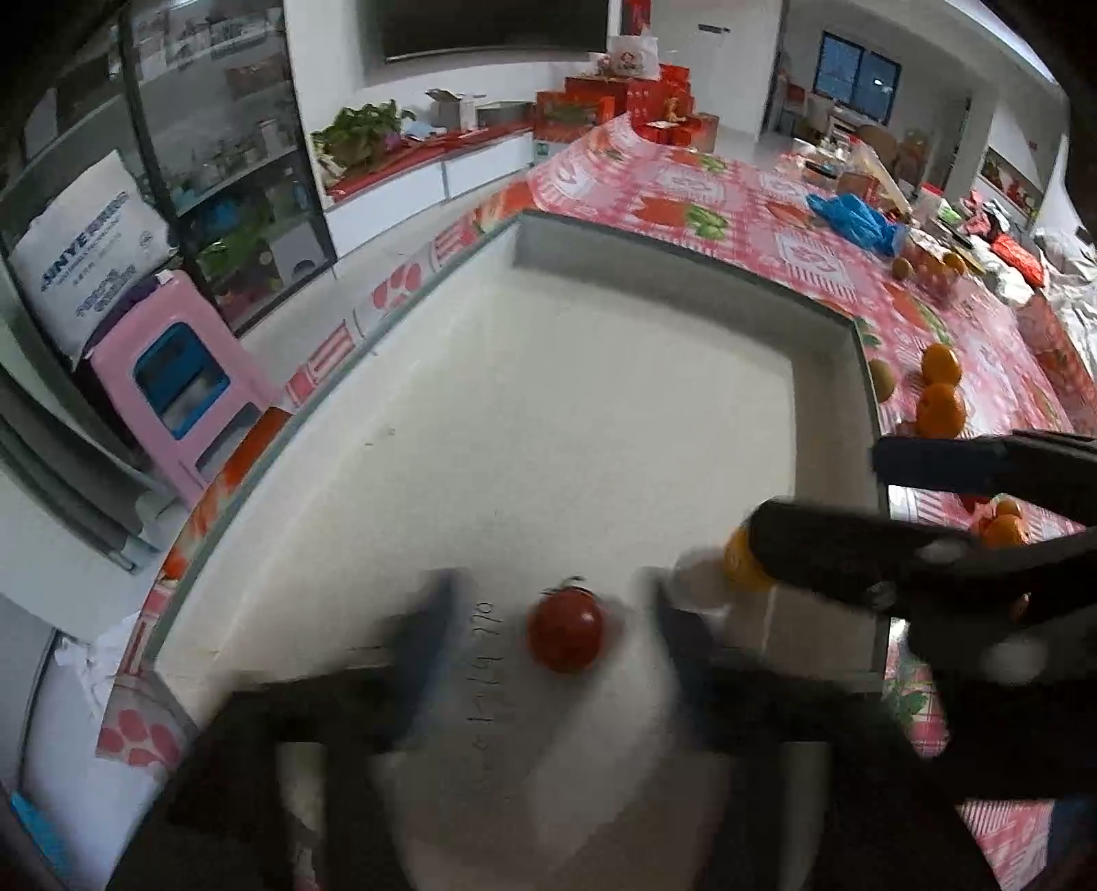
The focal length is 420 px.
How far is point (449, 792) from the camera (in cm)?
9.7
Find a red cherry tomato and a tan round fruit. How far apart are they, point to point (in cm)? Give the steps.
Red cherry tomato: at (565, 629), depth ≈ 10.5 cm
Tan round fruit: at (882, 372), depth ≈ 18.4 cm
Offset across the image ≈ 20.9 cm
Depth offset = 18.4 - 10.5 = 7.9 cm
Total distance = sqrt(offset across the image^2 + depth offset^2) = sqrt(20.9^2 + 7.9^2) = 22.3 cm
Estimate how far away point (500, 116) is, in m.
1.426
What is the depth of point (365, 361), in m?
0.155
